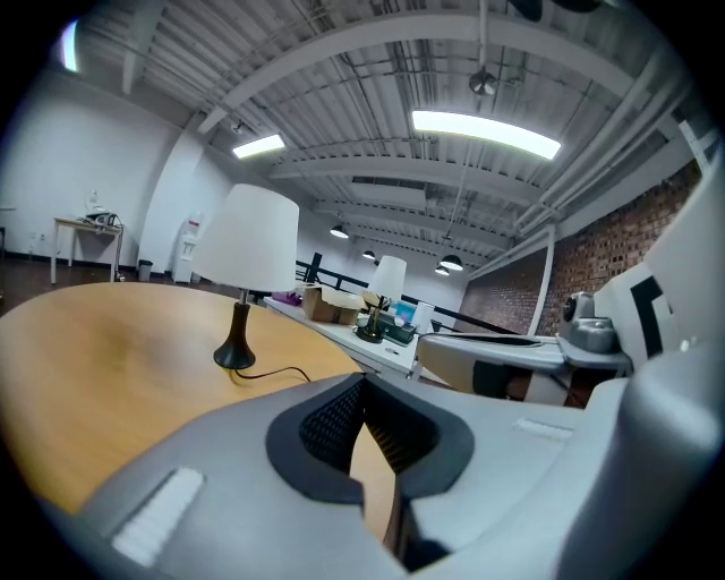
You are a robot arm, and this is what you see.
Query: Which one is closer up, the point at (x=248, y=215) or the point at (x=459, y=220)?
Result: The point at (x=248, y=215).
Query: Depth check: is the point at (x=403, y=163) in front of the point at (x=461, y=172) from the camera's point of view?
Result: No
Query: Tell me whether the point at (x=370, y=201) is closer to the camera than the point at (x=414, y=138).
Result: No
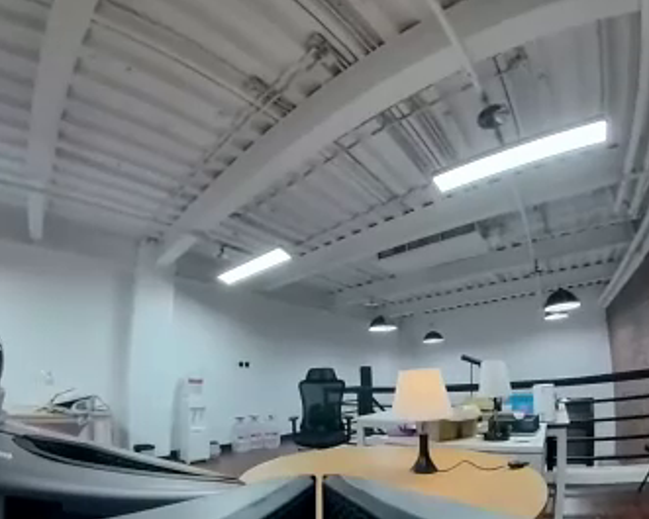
Query: Which one is closer up, the point at (x=379, y=132) or the point at (x=520, y=414)?
Result: The point at (x=520, y=414).
Query: Depth check: is the point at (x=134, y=249) in front of the point at (x=83, y=290) from the camera's point of view?
Result: No
Query: Tell me whether the point at (x=51, y=414) is closer to the camera than the point at (x=436, y=294).
Result: Yes
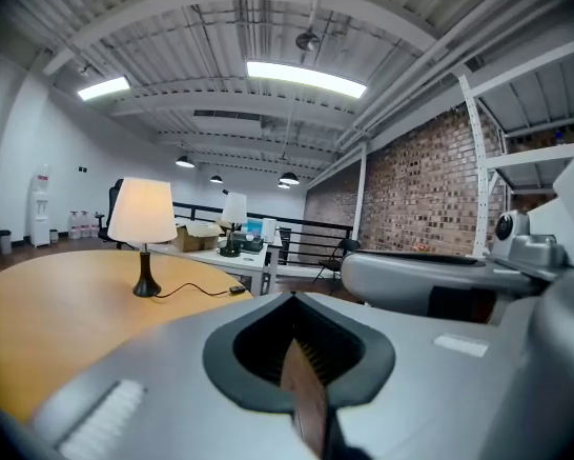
Query: Which one is closer up, the point at (x=427, y=132) or the point at (x=369, y=101)?
Result: The point at (x=427, y=132).
Query: Depth check: is the point at (x=429, y=144) in front of the point at (x=386, y=144) from the camera's point of view?
Result: Yes
Query: Tell me whether the point at (x=308, y=279) is closer to the camera than the point at (x=326, y=68).
Result: No
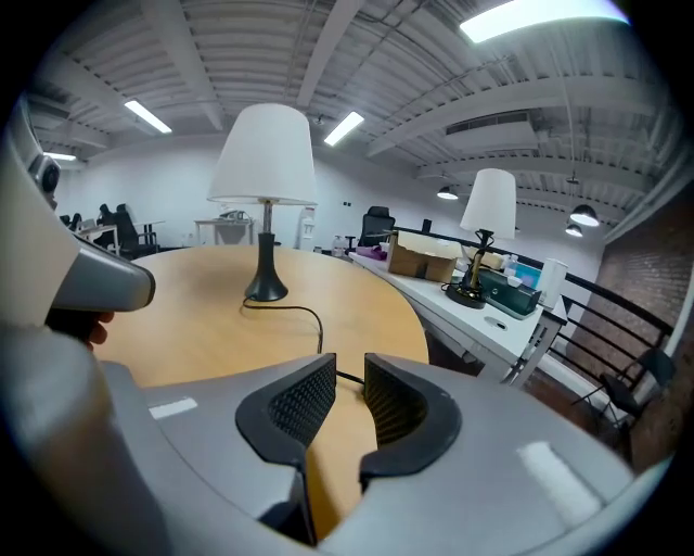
Query: Which one is closer up, the point at (x=483, y=279) or the point at (x=427, y=185)?
Result: The point at (x=483, y=279).
Query: Depth check: is the point at (x=409, y=127) in front of the point at (x=343, y=164) from the camera's point of view?
Result: Yes
Query: Tell me whether the point at (x=285, y=136) is closer to the camera than the point at (x=473, y=331).
Result: Yes
